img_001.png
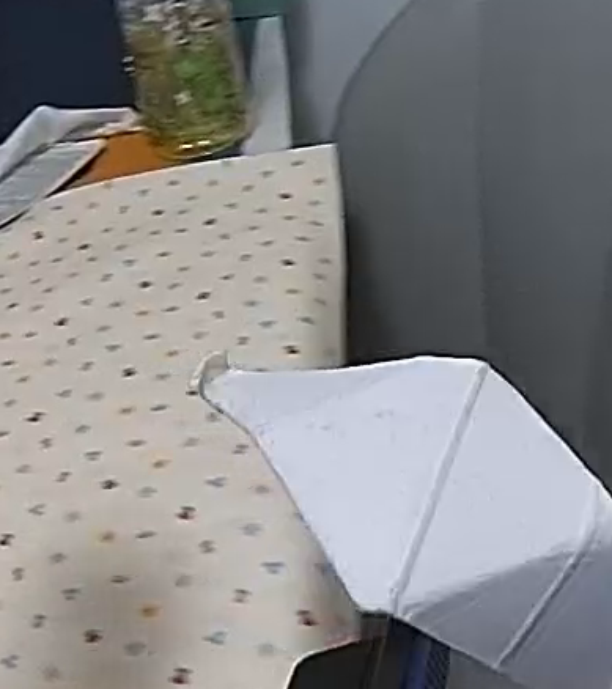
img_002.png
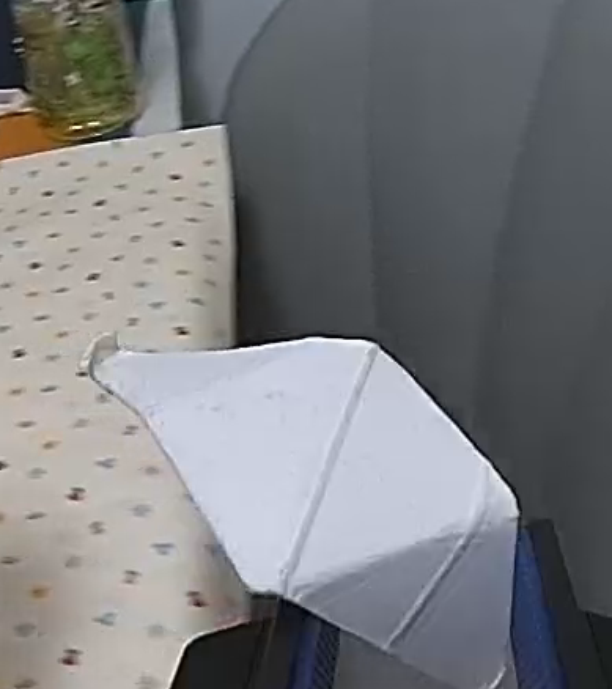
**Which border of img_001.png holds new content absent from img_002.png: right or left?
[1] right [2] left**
2

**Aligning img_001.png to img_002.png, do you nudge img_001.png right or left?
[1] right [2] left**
2

